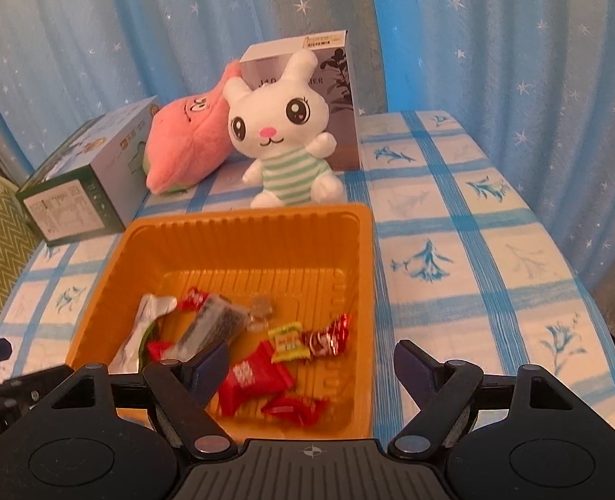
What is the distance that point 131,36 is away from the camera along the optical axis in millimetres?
611

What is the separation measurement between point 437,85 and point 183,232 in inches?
20.96

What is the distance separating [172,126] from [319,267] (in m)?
0.31

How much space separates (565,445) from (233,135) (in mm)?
415

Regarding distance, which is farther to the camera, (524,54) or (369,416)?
(524,54)

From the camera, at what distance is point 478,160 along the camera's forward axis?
0.45 m

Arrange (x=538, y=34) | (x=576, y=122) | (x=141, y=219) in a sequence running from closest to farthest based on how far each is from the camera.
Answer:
(x=141, y=219), (x=538, y=34), (x=576, y=122)

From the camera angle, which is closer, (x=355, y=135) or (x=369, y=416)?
(x=369, y=416)

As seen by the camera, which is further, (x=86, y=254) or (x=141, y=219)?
(x=86, y=254)

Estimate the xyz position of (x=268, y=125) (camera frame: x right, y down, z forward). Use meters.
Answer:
(-0.044, -0.138, 0.361)

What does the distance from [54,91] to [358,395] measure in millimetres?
1140

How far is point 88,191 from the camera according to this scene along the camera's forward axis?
1.401ft

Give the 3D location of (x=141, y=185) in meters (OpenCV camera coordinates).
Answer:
(-0.282, -0.111, 0.526)

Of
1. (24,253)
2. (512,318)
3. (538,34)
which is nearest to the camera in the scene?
(512,318)

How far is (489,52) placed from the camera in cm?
47.0

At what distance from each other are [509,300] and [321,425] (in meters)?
0.21

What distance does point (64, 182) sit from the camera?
41.4cm

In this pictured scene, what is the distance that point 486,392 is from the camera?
0.08 metres

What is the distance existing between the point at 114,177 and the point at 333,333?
16.06 inches

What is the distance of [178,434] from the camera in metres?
0.06

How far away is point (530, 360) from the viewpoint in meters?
0.24

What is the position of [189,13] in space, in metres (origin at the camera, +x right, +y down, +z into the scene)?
(-0.242, -0.490, 0.551)

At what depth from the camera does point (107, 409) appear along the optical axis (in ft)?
0.20
